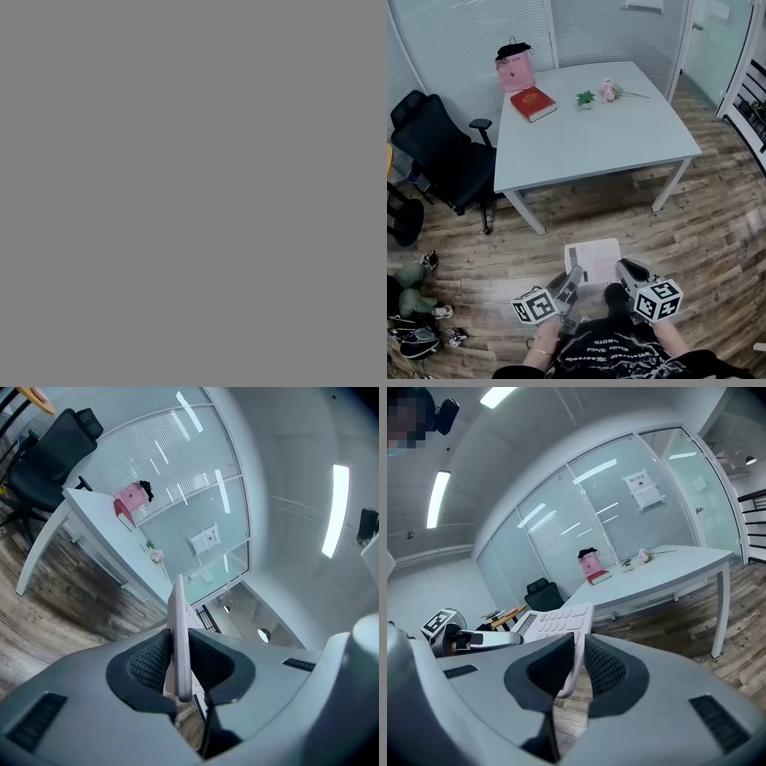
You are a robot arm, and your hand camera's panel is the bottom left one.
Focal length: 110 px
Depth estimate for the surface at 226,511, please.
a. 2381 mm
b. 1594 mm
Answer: b
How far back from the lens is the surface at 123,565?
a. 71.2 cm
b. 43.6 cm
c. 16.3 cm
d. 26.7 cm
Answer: b
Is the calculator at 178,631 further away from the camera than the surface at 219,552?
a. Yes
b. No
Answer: b
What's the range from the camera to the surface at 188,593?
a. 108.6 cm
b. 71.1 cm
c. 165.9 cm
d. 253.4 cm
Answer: d
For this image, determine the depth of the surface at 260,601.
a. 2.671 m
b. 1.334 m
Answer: a
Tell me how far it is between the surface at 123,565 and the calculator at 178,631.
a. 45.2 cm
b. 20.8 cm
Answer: a
